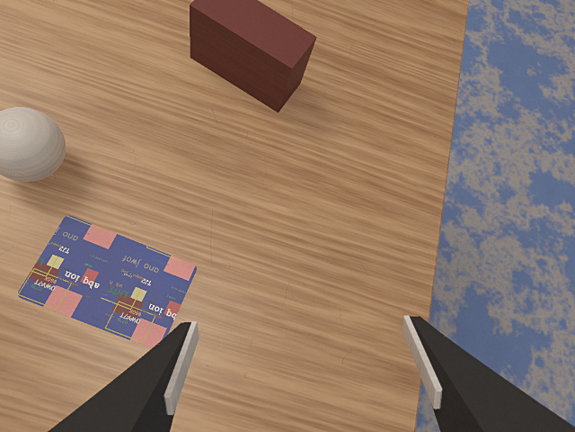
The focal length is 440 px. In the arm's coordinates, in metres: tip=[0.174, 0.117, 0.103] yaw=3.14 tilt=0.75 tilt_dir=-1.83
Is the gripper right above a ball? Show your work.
Ball: pixel (29, 145)
Where the gripper would land if it went straight down: (256, 351)
Gap right in the image ≈ -0.129 m
Gap up in the image ≈ 0.107 m
Image right, in the arm's axes = (cos(yaw), sin(yaw)) = (cos(3.14), sin(3.14)) = (-1.000, 0.002)
Image up, in the arm's axes = (-sin(yaw), cos(yaw)) = (-0.002, -1.000)
Move = gap right × image right + gap up × image up = -0.129 × (-1.000, 0.002) + 0.107 × (-0.002, -1.000) = (0.129, -0.107) m
Target = tip + move = (0.174, 0.117) + (0.129, -0.107) = (0.303, 0.010) m
Distance to move = √(0.129² + (-0.107)²) = 0.168 m
Lined up (within 0.02 m)? 0.168 ≥ 0.02, so no
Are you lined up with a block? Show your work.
Block: pixel (250, 48)
Where the gripper would land if it went straight down: (256, 351)
Gap right in the image ≈ -0.009 m
Gap up in the image ≈ 0.186 m
Image right, in the arm's axes = (cos(yaw), sin(yaw)) = (cos(3.14), sin(3.14)) = (-1.000, 0.002)
Image up, in the arm's axes = (-sin(yaw), cos(yaw)) = (-0.002, -1.000)
Move = gap right × image right + gap up × image up = -0.009 × (-1.000, 0.002) + 0.186 × (-0.002, -1.000) = (0.009, -0.186) m
Target = tip + move = (0.174, 0.117) + (0.009, -0.186) = (0.183, -0.069) m
Distance to move = √(0.009² + (-0.186)²) = 0.186 m
Lined up (within 0.02 m)? 0.186 ≥ 0.02, so no
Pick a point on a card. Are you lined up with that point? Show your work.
Card: pixel (109, 282)
Where the gripper would land if it went straight down: (256, 351)
Gap right in the image ≈ -0.087 m
Gap up in the image ≈ 0.041 m
Image right, in the arm's axes = (cos(yaw), sin(yaw)) = (cos(3.14), sin(3.14)) = (-1.000, 0.002)
Image up, in the arm's axes = (-sin(yaw), cos(yaw)) = (-0.002, -1.000)
Move = gap right × image right + gap up × image up = -0.087 × (-1.000, 0.002) + 0.041 × (-0.002, -1.000) = (0.087, -0.041) m
Target = tip + move = (0.174, 0.117) + (0.087, -0.041) = (0.261, 0.076) m
Distance to move = √(0.087² + (-0.041)²) = 0.096 m
Lined up (within 0.02 m)? 0.096 ≥ 0.02, so no
